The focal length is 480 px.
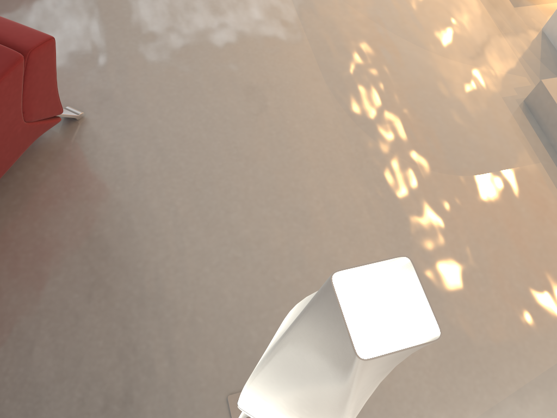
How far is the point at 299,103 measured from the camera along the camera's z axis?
9.86 feet

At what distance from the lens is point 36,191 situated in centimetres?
254

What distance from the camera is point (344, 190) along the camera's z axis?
2.74 m

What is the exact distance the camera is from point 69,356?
218 centimetres

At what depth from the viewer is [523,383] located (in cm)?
234

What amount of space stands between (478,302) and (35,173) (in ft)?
8.03

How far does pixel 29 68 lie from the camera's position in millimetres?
2098

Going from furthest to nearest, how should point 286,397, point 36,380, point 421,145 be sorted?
point 421,145, point 36,380, point 286,397

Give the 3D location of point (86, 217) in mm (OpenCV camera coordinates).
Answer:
(-996, 44, 2499)

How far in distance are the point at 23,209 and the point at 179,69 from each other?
1242mm

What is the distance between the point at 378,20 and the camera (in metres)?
3.44

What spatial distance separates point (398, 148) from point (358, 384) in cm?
247

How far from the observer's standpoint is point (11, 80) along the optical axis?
2.02 m

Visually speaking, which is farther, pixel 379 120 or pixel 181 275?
pixel 379 120

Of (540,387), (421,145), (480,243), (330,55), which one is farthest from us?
(330,55)

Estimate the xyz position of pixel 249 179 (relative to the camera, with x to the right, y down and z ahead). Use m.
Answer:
(-0.16, -0.17, 2.71)

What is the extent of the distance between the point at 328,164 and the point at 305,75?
0.68m

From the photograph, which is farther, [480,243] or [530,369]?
[480,243]

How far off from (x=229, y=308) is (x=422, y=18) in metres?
2.53

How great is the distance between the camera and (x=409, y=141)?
9.71 feet

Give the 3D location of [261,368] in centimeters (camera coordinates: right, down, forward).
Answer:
(-3, 28, 85)

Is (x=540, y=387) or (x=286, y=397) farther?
(x=540, y=387)

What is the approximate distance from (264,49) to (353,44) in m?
0.62
